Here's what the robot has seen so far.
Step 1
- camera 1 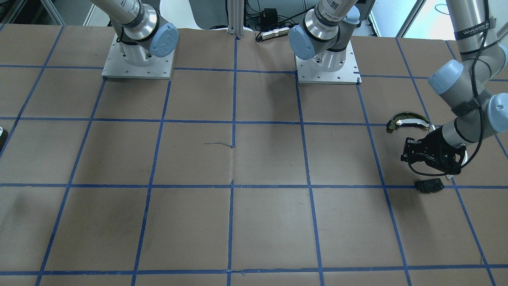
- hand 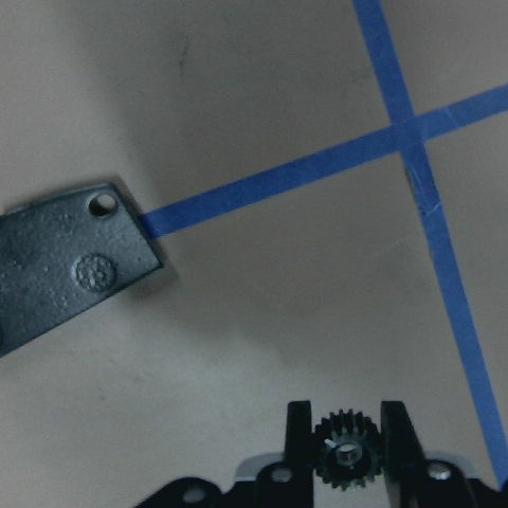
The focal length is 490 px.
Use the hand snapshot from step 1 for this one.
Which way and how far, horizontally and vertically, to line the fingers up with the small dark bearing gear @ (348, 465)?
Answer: 0.0 cm right, 0.9 cm down.
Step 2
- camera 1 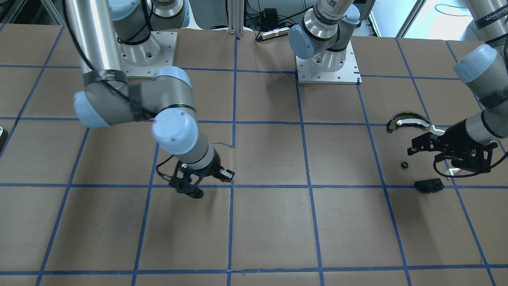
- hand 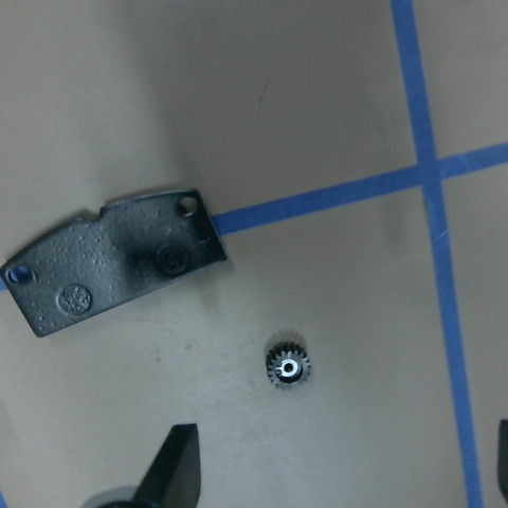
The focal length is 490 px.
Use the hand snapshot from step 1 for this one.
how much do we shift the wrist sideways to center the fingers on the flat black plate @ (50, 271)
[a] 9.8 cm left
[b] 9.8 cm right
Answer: a
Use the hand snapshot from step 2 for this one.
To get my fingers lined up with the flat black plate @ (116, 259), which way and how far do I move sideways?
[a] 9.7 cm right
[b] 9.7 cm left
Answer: b
